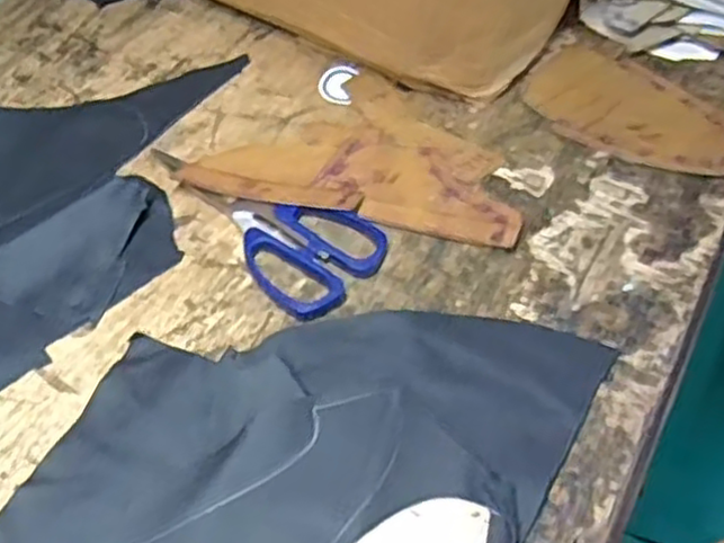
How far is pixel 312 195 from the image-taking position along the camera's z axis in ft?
1.747

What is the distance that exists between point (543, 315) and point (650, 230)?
0.103m

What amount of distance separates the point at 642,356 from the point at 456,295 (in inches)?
4.29

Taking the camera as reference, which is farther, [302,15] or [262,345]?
[302,15]

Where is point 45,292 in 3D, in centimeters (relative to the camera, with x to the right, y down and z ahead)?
(-19.7, 1.3, 48.1)

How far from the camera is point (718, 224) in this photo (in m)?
0.538

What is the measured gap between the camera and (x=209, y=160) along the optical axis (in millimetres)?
549

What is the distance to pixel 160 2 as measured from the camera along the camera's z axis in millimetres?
680

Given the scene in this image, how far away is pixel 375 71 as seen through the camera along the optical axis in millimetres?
616

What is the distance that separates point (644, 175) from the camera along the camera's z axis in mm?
563

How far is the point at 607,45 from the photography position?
0.647 meters

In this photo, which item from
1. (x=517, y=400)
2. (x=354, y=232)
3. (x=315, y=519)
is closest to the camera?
(x=315, y=519)

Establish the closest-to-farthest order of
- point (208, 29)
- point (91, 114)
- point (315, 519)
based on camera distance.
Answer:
1. point (315, 519)
2. point (91, 114)
3. point (208, 29)

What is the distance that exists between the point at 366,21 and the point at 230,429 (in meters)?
0.304

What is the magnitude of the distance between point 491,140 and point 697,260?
158 mm

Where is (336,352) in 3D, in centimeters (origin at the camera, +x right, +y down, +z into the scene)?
(-1.6, 4.5, 46.1)

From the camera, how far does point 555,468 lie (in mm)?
425

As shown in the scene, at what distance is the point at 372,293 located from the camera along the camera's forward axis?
19.50 inches

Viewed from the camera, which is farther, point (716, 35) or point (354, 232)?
point (716, 35)

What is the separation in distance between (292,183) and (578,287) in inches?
7.77

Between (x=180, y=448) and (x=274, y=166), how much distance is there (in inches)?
8.41

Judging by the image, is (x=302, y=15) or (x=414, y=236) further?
(x=302, y=15)

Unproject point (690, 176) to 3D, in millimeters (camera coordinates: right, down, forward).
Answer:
(223, -66, 560)
